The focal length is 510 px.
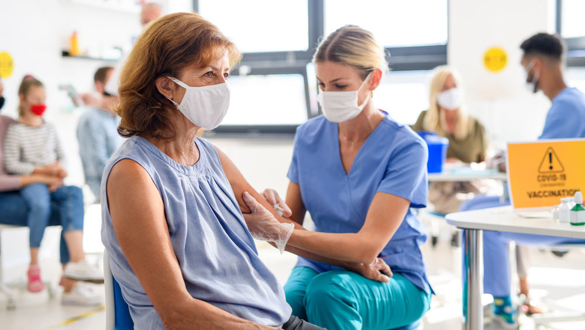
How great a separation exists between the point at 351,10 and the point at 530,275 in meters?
2.80

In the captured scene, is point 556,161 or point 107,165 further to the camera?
point 556,161

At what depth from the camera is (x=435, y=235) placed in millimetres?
3953

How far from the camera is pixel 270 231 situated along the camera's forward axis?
1.38 m

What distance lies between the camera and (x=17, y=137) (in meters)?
3.10

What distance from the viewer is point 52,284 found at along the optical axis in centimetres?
328

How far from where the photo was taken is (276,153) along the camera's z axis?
4.48 m

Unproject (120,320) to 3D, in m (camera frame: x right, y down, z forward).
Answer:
(-0.38, 0.35, 1.13)

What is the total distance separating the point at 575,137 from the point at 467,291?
1.16 m

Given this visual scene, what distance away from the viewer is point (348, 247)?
4.58 feet

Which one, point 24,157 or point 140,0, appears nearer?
point 24,157

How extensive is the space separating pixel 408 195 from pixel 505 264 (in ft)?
3.23

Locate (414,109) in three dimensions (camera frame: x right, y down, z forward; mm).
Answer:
(1097, -497, 4586)

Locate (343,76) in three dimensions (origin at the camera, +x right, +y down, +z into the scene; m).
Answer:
(0.16, -0.29, 1.65)

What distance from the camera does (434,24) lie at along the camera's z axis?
448 centimetres

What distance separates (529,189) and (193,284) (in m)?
1.16

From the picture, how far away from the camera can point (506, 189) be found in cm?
272

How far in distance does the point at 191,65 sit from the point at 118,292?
20.8 inches

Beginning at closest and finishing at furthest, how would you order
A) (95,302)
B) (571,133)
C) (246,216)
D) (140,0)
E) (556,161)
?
(246,216) → (556,161) → (571,133) → (95,302) → (140,0)

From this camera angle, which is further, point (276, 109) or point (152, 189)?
point (276, 109)

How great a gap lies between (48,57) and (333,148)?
3.06m

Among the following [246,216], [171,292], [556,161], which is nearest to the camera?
[171,292]

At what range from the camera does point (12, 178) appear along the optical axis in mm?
2969
